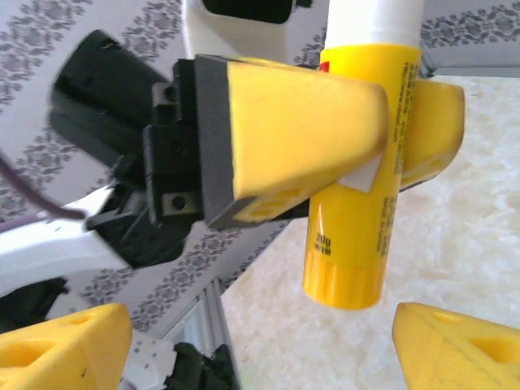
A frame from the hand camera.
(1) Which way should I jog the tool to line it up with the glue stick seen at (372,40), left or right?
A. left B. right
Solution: B
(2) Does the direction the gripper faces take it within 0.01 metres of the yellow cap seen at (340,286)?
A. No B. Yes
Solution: A
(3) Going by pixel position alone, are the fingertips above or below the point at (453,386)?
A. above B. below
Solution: A
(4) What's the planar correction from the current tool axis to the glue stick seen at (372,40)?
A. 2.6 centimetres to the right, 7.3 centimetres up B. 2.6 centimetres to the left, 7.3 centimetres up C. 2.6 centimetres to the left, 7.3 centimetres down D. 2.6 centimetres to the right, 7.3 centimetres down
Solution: A
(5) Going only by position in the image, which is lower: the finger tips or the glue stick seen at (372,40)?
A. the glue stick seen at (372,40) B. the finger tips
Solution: B
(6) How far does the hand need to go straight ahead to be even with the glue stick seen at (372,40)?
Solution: 1.6 centimetres
